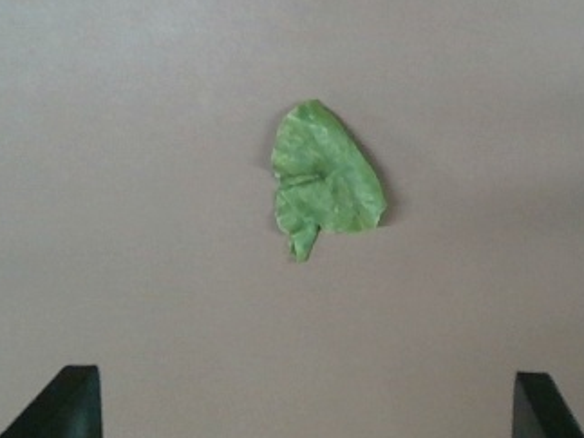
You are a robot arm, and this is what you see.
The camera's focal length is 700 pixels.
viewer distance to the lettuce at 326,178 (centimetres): 57.4
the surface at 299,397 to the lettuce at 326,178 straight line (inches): 7.9
